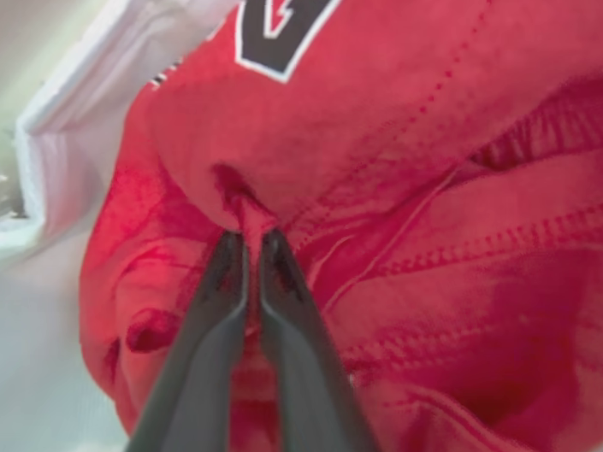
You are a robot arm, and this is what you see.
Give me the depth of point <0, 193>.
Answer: That's 7.7 centimetres.
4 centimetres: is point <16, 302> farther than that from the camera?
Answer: Yes
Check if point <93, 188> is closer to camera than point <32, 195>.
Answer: No
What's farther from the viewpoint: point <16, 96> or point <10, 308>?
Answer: Point <10, 308> is the farther one.
